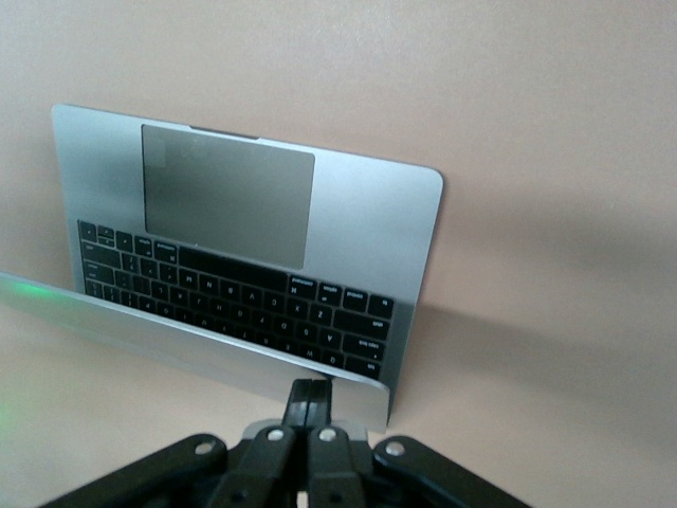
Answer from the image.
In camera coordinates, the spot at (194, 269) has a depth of 12.9 inches.
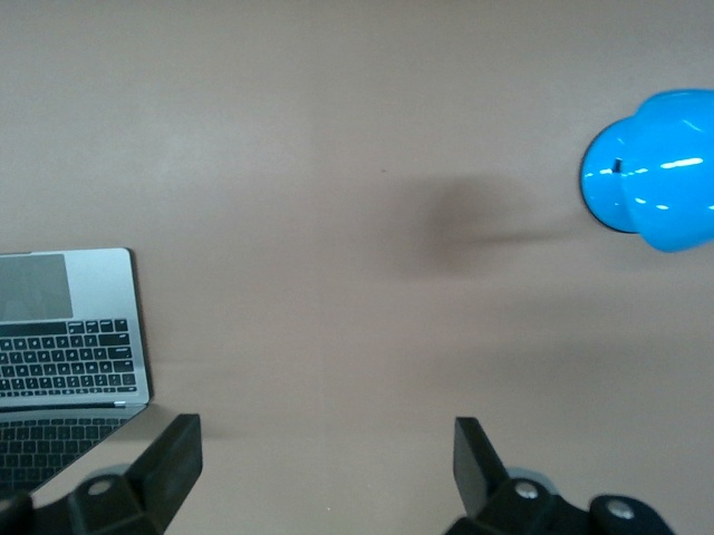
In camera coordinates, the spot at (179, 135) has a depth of 20.8 inches.
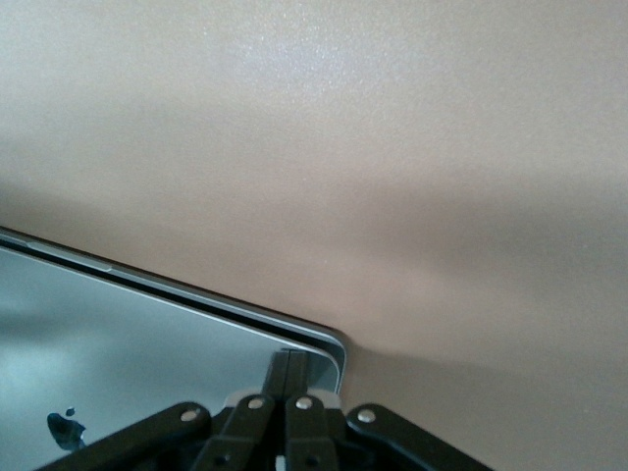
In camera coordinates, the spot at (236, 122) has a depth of 6.3 inches.
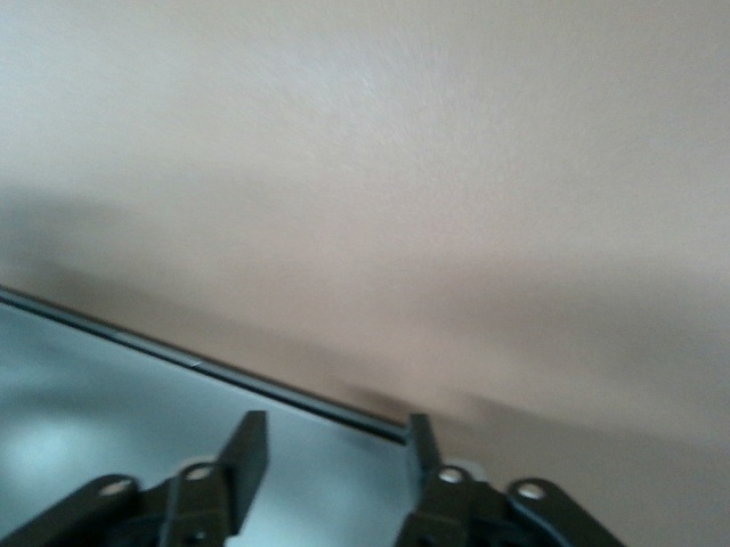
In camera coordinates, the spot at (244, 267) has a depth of 8.7 inches.
